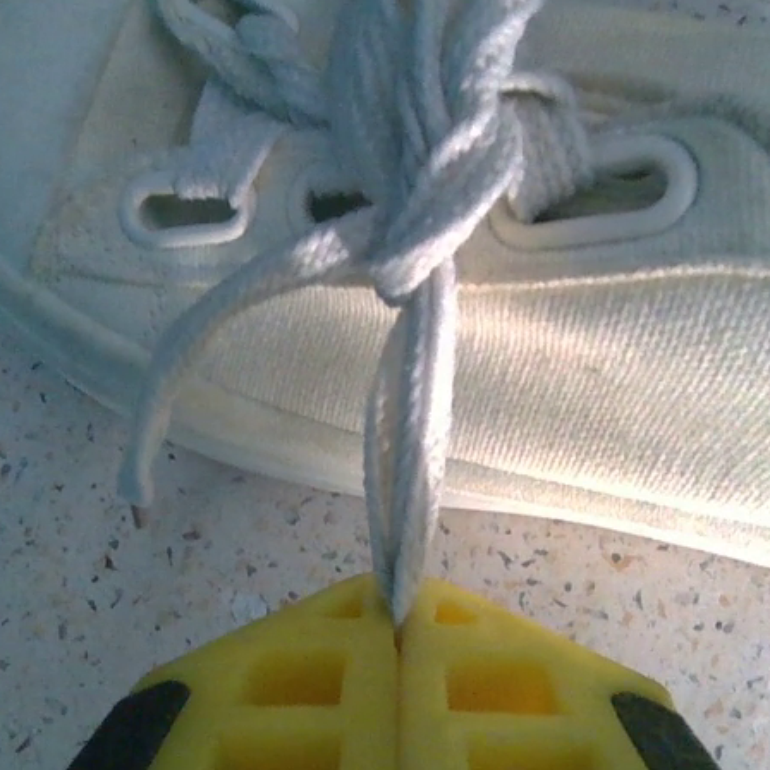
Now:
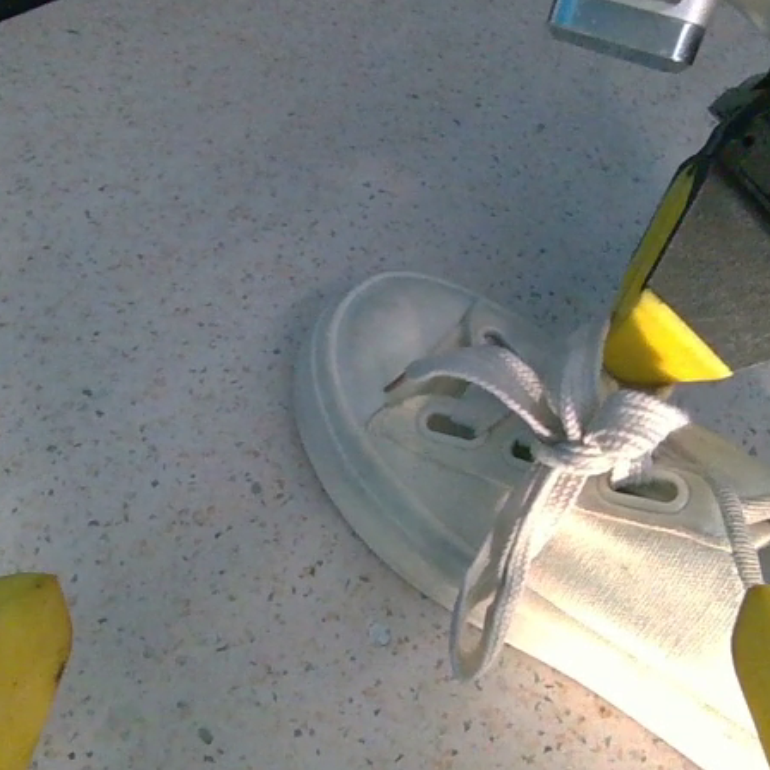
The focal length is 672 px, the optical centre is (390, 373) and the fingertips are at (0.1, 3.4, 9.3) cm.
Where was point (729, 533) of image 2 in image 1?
out of view
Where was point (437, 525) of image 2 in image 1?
[244, 407]
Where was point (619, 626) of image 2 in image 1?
[610, 471]
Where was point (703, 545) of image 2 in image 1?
[762, 278]
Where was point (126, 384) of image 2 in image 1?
out of view
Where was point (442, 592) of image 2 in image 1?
[317, 497]
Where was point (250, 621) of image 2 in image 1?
[47, 685]
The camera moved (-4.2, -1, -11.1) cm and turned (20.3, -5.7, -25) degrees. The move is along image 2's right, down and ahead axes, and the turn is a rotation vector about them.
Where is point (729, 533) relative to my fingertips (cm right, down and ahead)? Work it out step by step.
Same point in image 1: out of view, so can't triangulate
Depth by eye: about 16.9 cm
Right of the camera = (x - centre x) * depth / focal length = (729 - 390) * 16.9 / 672 = 8.5 cm
Down from the camera = (y - centre y) * depth / focal length = (533 - 373) * 16.9 / 672 = 4.0 cm
From the fingertips = (right, down, depth) - fingertips = (8.5, 4.0, 16.9) - (0.1, 3.4, 9.3) = (8.4, 0.6, 7.6) cm
Is that point where the fingertips would close? no
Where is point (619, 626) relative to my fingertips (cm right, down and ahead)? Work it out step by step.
Same point in image 1: (610, 471)
Lens distortion: small
Without the rotation = (610, 471) rotated by (-20.3, 5.7, 25) degrees = (593, 865)
Parallax in y = 865 - 626 = 239 px
Pixels from centre = 865 - 373 = 492 px
Depth = (focal length * move down - pixels from centre * move ahead) / parallax = (672 * (-1) - 492 * (-11.1)) / 239 = (-672 - (-5461.2)) / 239 = 4789.2 / 239 = 20.0 cm
Right of the camera = (x - centre x) * depth / focal length = (619 - 390) * 20.0 / 672 = 6.8 cm
Down from the camera = (y - centre y) * depth / focal length = (626 - 373) * 20.0 / 672 = 7.5 cm
From the fingertips = (right, down, depth) - fingertips = (6.8, 7.5, 20.0) - (0.1, 3.4, 9.3) = (6.7, 4.1, 10.7) cm
Is that point where the fingertips would close? no
